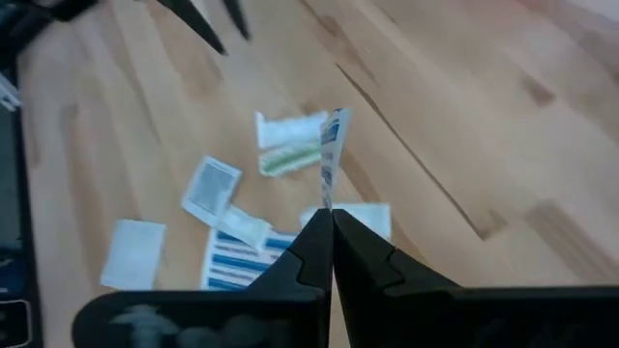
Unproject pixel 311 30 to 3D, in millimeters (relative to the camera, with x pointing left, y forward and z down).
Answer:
(-4, 275, -124)

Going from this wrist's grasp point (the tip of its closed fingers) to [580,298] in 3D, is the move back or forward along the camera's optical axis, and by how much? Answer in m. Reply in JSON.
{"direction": "back", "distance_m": 0.074}

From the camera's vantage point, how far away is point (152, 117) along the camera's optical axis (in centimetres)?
32.2

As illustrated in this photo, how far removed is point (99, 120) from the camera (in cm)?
35.6

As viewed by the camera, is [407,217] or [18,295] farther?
[18,295]

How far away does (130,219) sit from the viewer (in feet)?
0.959

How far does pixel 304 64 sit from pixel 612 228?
227 mm

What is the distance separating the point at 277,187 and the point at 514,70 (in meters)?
0.179

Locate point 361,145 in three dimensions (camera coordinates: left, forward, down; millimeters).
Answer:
(-39, 227, -20)

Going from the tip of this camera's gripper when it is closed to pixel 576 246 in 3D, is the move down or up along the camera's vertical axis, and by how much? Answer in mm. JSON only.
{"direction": "down", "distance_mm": 20}

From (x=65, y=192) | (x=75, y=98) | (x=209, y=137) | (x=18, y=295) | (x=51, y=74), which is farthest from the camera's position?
(x=51, y=74)

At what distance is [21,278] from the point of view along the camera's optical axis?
0.317 m

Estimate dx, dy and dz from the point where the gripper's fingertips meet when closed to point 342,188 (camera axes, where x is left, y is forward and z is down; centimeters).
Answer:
(-1.5, 11.4, -0.8)

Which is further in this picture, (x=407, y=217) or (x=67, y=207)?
(x=67, y=207)

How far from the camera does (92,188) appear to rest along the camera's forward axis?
0.326 meters

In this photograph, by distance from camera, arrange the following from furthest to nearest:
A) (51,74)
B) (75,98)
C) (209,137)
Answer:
(51,74) → (75,98) → (209,137)

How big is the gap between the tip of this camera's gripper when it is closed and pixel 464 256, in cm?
11.3

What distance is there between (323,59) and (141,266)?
0.772ft

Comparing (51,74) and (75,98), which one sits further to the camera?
(51,74)

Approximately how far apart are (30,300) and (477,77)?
0.436m

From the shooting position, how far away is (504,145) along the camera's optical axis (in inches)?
7.51

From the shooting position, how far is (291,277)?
0.062m

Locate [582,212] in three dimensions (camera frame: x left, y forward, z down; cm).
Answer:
(-14.8, 16.7, 2.1)

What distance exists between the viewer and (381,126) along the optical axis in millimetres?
225

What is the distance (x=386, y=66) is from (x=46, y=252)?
1.239ft

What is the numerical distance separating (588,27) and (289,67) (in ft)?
0.670

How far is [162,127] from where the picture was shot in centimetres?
31.2
